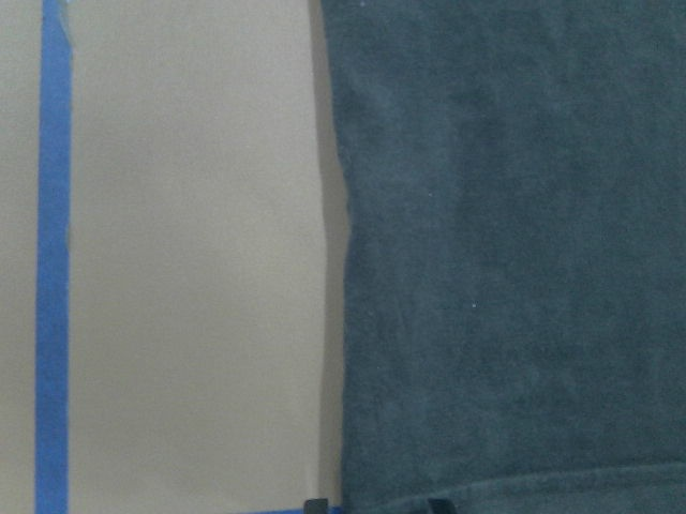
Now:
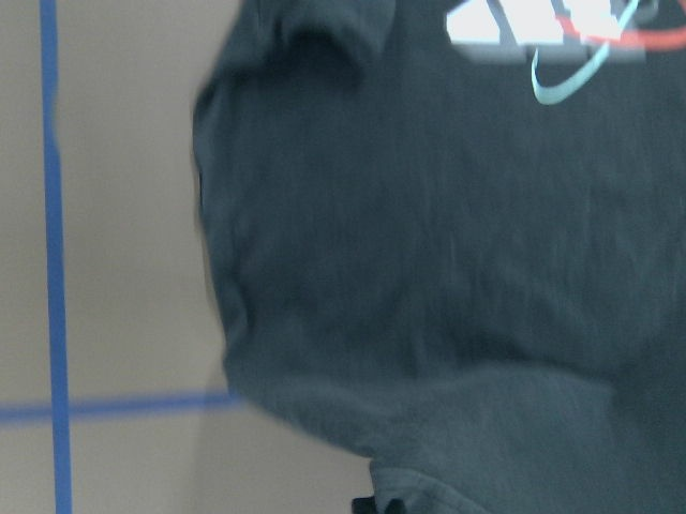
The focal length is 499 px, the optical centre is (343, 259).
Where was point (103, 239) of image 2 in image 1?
[146, 172]
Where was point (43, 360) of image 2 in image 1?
[24, 411]
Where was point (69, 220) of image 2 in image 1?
[83, 136]
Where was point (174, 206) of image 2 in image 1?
[277, 109]
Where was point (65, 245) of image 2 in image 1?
[75, 184]
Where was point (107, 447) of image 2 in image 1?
out of view
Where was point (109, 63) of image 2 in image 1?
out of view
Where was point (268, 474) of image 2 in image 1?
out of view
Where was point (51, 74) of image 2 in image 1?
out of view
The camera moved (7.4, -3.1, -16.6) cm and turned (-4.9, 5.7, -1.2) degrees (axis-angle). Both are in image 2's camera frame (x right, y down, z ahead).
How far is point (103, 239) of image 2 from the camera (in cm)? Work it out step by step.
Match in image 1: (146, 172)
Lens distortion: small
With the camera's turn undone = (146, 172) rotated by (4.9, -5.7, 1.2) degrees = (84, 117)
Shift in y = 117 - 239 = -122 px
Pixels from centre = 117 - 259 = -142 px
Depth = (focal length * move down - pixels from centre * move ahead) / shift = (499 * (-3.1) - (-142) * (-16.6)) / (-122) = (-1546.9 - 2357.2) / (-122) = -3904.1 / (-122) = 32.0 cm
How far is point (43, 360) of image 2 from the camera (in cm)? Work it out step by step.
Match in image 1: (24, 411)
Lens distortion: small
With the camera's turn undone = (24, 411) rotated by (4.9, -5.7, 1.2) degrees = (-45, 367)
Shift in x = -45 - 43 = -88 px
Pixels from centre = -45 - 343 = -388 px
Depth = (focal length * move right - pixels from centre * move ahead) / shift = (499 * 7.4 - (-388) * (-16.6)) / (-88) = (3692.6 - 6440.8) / (-88) = -2748.2 / (-88) = 31.2 cm
